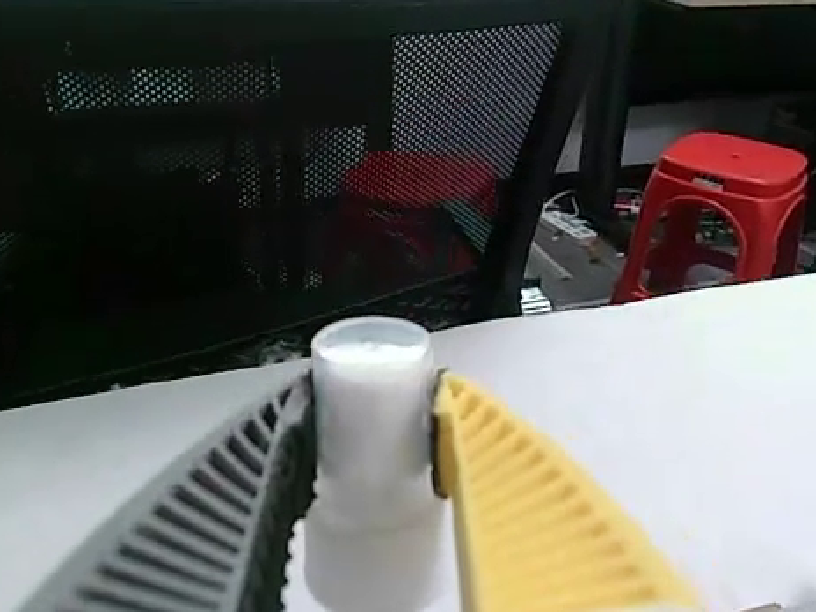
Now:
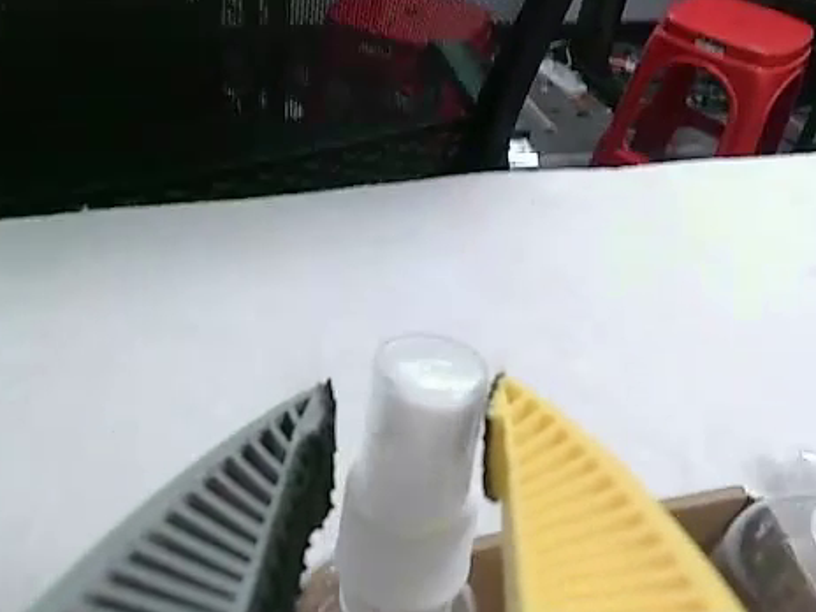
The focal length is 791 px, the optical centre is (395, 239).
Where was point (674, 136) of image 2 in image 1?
[689, 273]
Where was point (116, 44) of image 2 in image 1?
[143, 230]
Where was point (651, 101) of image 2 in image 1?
[661, 240]
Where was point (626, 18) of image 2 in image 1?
[625, 164]
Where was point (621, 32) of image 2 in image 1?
[622, 177]
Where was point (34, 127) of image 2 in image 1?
[67, 314]
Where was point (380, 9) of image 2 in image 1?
[387, 177]
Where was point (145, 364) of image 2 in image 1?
hidden
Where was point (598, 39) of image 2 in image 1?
[601, 186]
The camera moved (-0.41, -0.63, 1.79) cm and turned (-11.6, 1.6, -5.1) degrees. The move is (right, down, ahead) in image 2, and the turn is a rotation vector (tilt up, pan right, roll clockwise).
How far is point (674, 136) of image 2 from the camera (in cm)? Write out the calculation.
In image 1: (689, 273)
Lens distortion: small
With the camera's turn undone = (689, 273) rotated by (11.6, -1.6, 5.1) degrees = (669, 138)
Parallax in x = 669 - 674 = -5 px, too small to triangulate
Estimated depth: about 176.1 cm
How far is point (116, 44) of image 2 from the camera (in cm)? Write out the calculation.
In image 1: (143, 230)
Lens distortion: small
With the camera's turn undone = (143, 230) rotated by (11.6, -1.6, 5.1) degrees = (121, 42)
Parallax in x = 121 - 116 = 5 px, too small to triangulate
Estimated depth: about 47.0 cm
